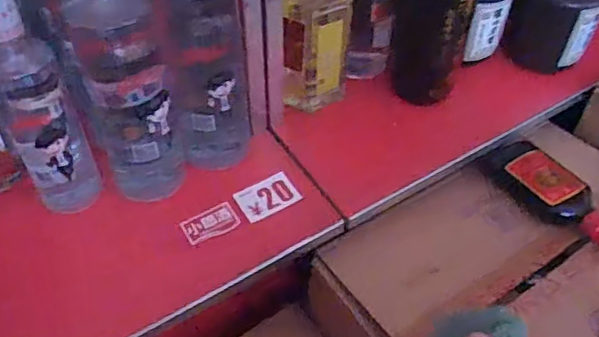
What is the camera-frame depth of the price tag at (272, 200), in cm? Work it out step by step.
Edge pixels: (240, 210), (293, 184)
Physical span across the view ≈ 5.8 cm
Apparent span = √((293 − 240)² + (210 − 184)²) = 59 px
Focal length ≈ 580 px
Depth = focal length × physical span ÷ apparent span = 580 × 5.8 ÷ 59 = 57.0 cm
